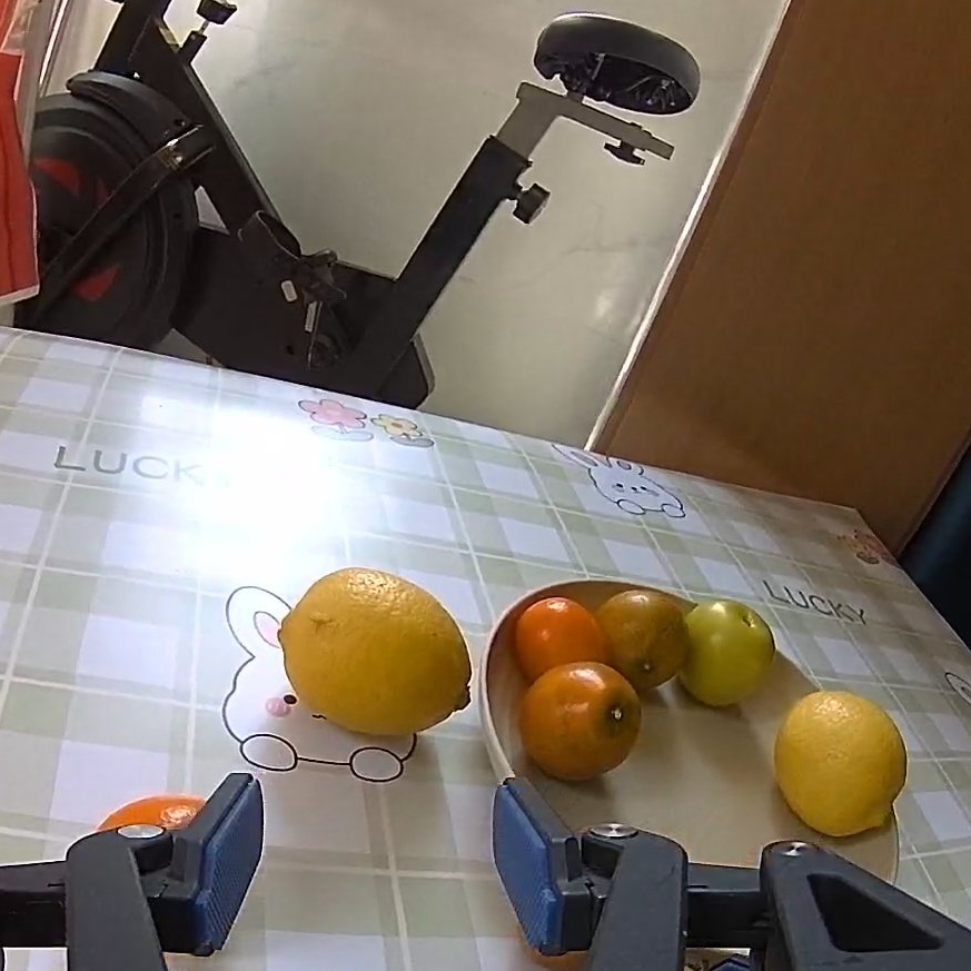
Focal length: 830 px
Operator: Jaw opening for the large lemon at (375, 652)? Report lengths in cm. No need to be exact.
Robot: It's about 6 cm across.
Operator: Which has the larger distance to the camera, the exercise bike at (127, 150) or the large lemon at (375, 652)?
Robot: The exercise bike, it's more distant.
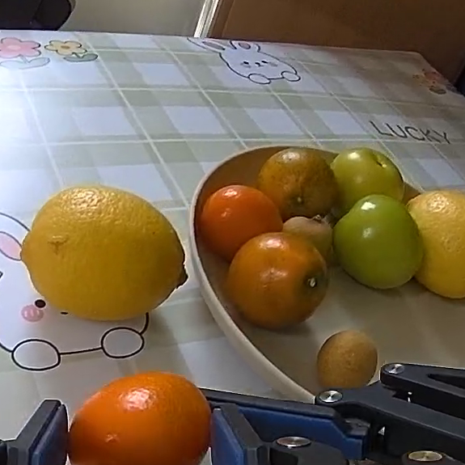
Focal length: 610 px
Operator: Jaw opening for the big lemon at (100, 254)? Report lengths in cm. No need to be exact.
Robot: It's about 6 cm across.
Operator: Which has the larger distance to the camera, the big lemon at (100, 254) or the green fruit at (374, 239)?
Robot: The green fruit, it's more distant.
